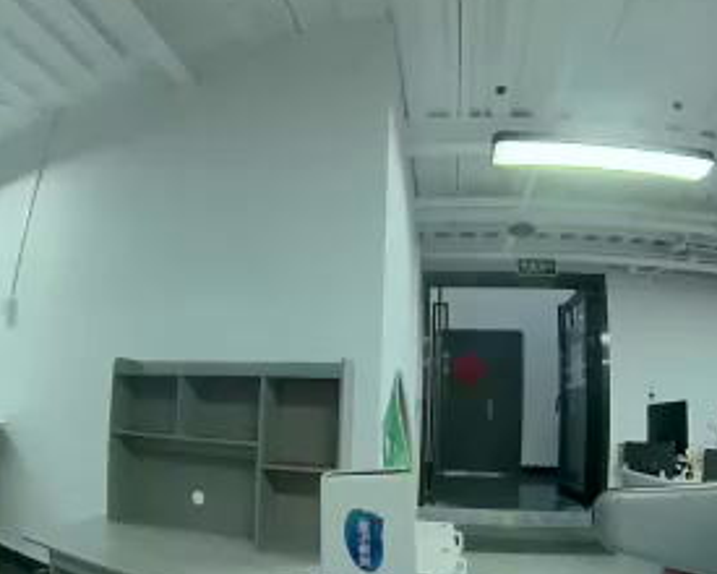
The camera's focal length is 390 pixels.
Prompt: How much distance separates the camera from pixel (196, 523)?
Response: It's roughly 113.4 cm from the lens.

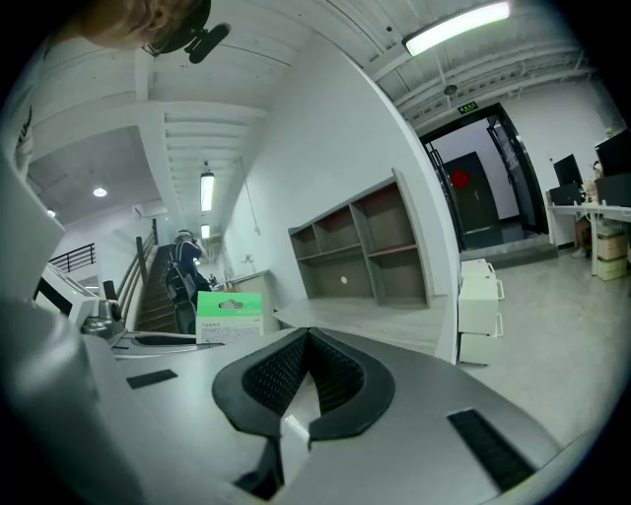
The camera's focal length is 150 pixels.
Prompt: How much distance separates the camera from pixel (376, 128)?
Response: It's roughly 59.1 cm from the lens.

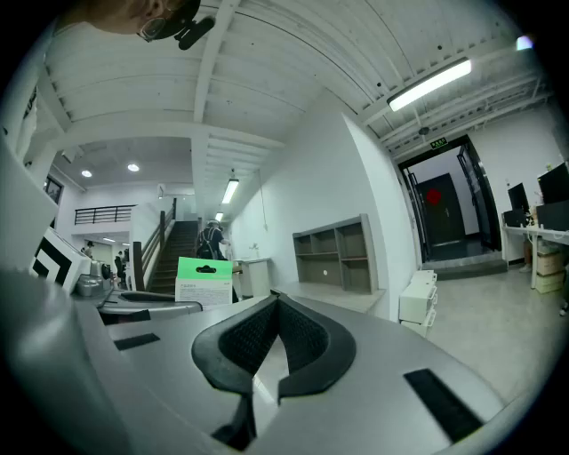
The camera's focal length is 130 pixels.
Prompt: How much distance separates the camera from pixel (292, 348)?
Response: It's roughly 7.8 cm from the lens.

